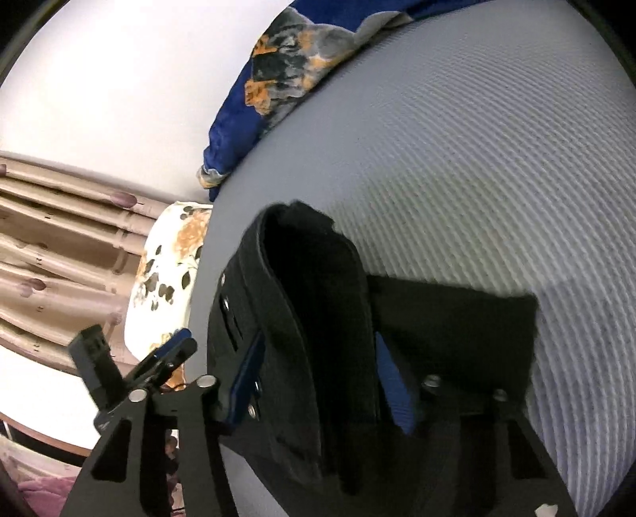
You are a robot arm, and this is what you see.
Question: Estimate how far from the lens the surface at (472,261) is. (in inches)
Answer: 4.0in.

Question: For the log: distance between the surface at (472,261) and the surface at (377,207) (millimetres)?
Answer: 78mm.

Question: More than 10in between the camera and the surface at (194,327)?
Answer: Yes.

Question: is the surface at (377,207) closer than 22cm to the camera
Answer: Yes.

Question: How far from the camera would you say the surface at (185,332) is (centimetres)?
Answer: 29.2cm.

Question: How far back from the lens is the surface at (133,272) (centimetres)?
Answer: 85.6cm.

